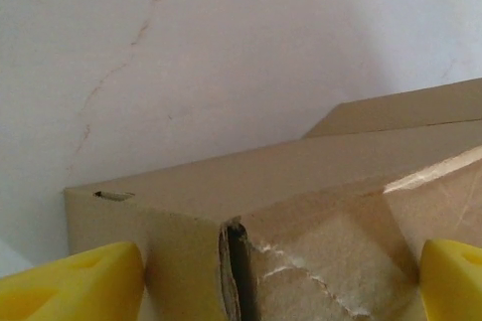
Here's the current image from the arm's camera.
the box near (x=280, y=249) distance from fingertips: 2.4cm.
